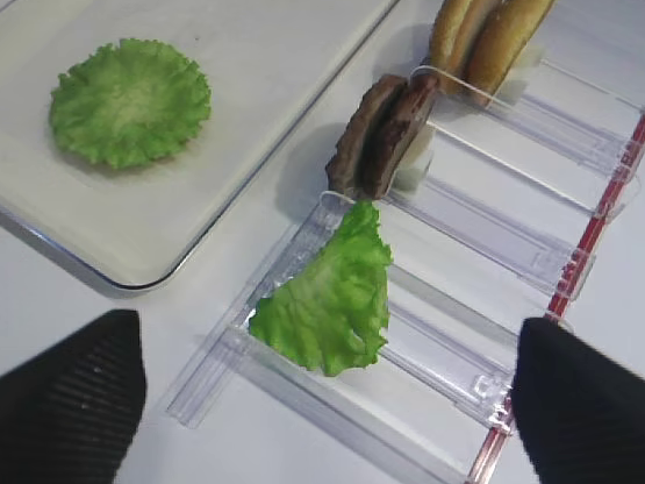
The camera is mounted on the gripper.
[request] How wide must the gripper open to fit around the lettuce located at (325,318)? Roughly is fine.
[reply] 6 cm
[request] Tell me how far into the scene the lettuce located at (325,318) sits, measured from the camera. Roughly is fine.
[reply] 32 cm
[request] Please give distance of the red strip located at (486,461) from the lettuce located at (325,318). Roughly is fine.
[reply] 13 cm
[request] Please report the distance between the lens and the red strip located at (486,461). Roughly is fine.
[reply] 34 cm
